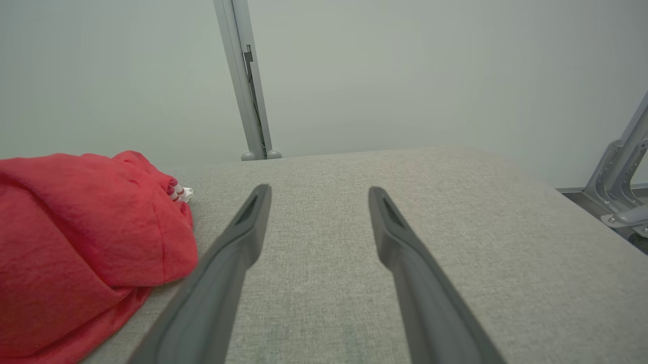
Please estimate how far the grey metal post at pixel [248, 75] lies from the spot at pixel [68, 190]. Answer in m.
Answer: About 0.506 meters apart.
Please estimate how far the spot at pixel [568, 172] lies from the garment at pixel [75, 212]. Answer in m.
Answer: About 1.070 meters apart.
Please estimate how far the spot at pixel [423, 218] lies from the spot at pixel [57, 255]. Answer in m.
Answer: About 0.264 meters apart.
Please estimate how far the spot at pixel [444, 84] lies from the spot at pixel [170, 75]. Answer in m.
Answer: About 0.636 meters apart.
How far does the camera sit from the grey metal post at pixel [248, 75]? Answer in m.
Answer: 0.570 meters from the camera.
